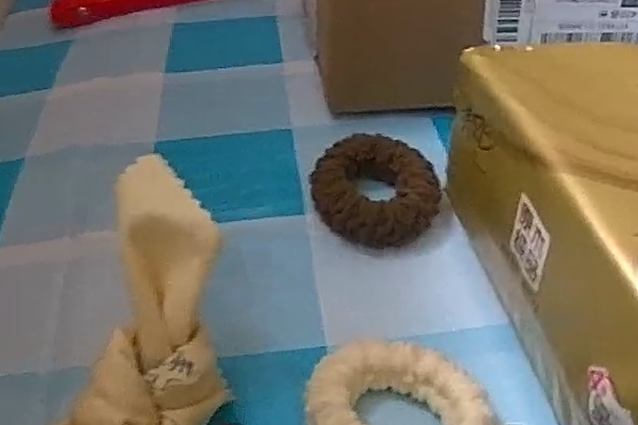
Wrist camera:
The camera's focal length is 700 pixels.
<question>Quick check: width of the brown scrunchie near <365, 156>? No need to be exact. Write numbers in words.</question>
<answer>Four centimetres.</answer>
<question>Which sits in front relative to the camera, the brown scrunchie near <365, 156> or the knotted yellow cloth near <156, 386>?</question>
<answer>The knotted yellow cloth.</answer>
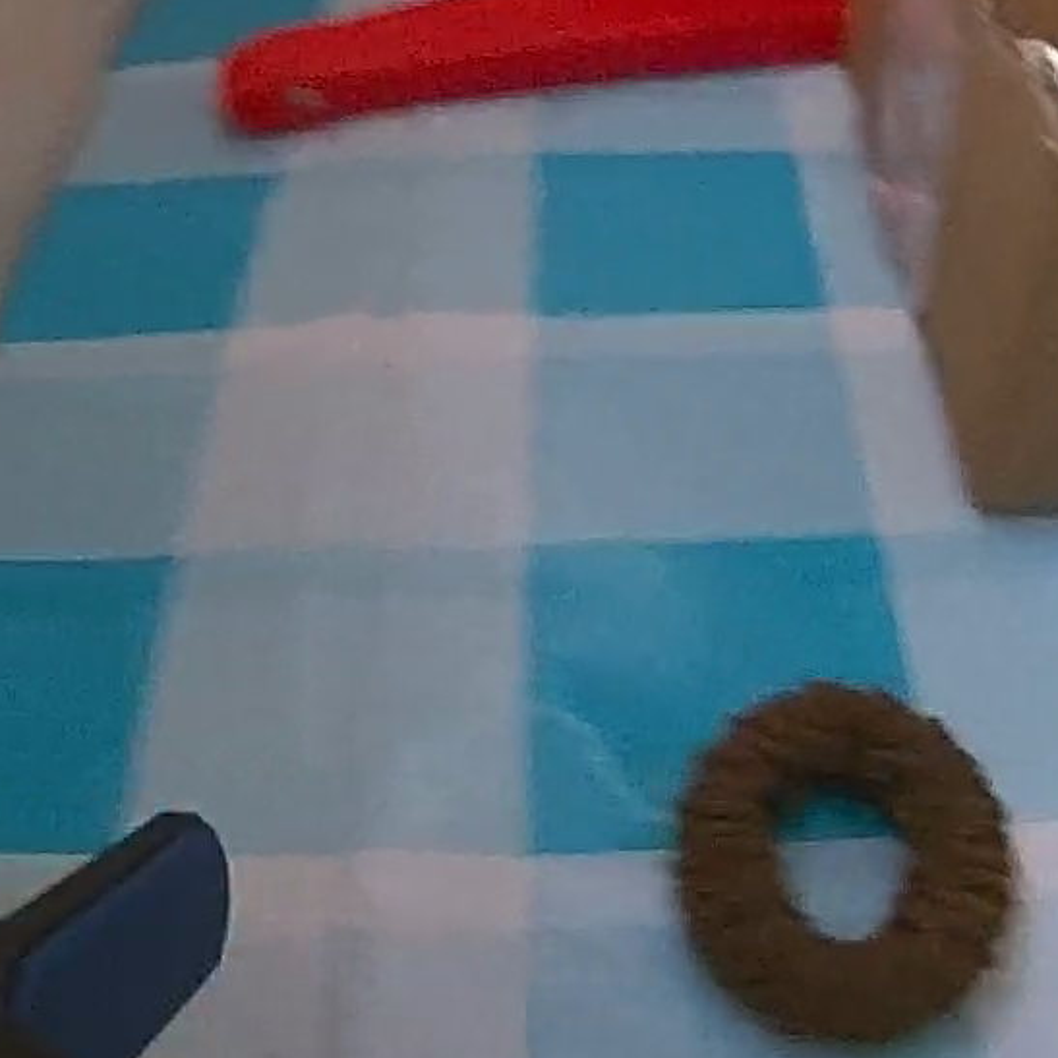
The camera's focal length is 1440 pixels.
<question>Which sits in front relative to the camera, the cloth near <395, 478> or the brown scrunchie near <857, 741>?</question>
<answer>The brown scrunchie.</answer>
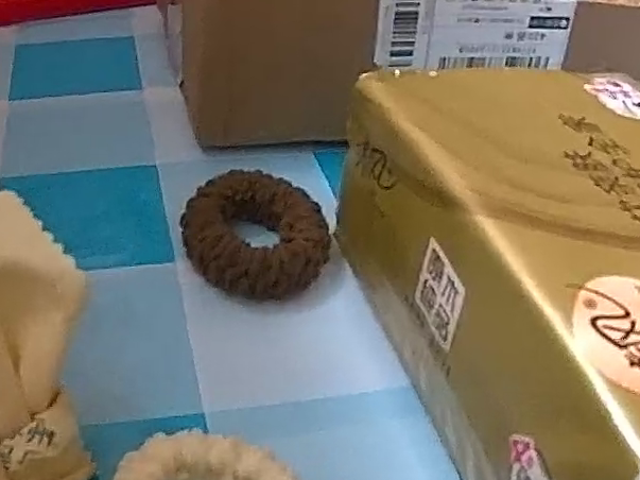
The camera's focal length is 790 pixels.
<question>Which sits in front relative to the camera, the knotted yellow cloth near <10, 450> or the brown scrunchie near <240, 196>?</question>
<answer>The knotted yellow cloth.</answer>
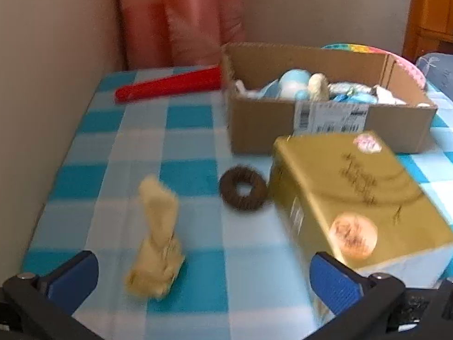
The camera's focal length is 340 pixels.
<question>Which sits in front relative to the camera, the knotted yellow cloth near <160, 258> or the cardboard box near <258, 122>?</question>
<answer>The knotted yellow cloth.</answer>
